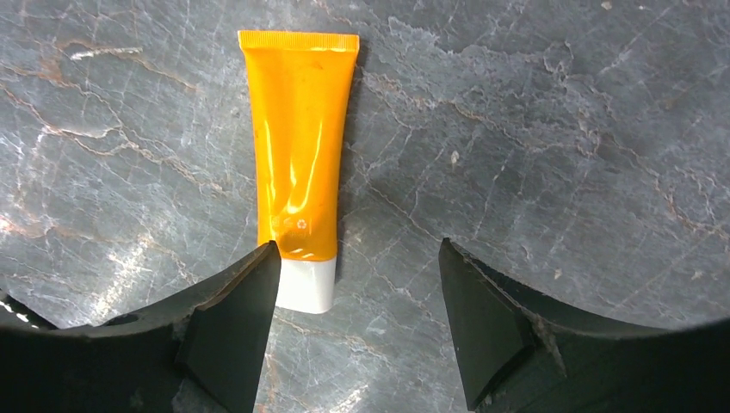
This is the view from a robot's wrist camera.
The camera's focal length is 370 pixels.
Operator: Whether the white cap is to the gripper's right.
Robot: Nope.
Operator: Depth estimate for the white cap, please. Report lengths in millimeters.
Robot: 164 mm.
